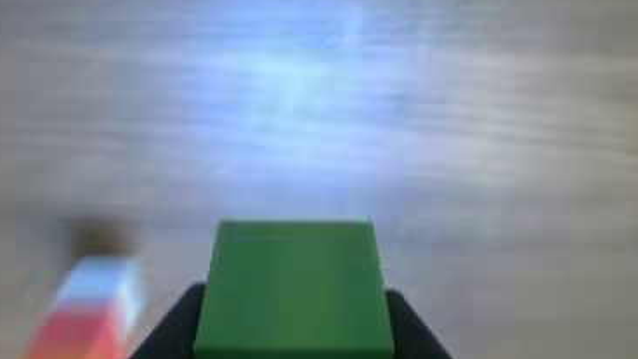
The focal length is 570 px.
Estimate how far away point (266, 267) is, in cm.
8.9
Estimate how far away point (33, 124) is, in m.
0.21
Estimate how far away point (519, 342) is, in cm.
25.6
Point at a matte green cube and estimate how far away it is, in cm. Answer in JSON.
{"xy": [295, 337], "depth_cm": 7.9}
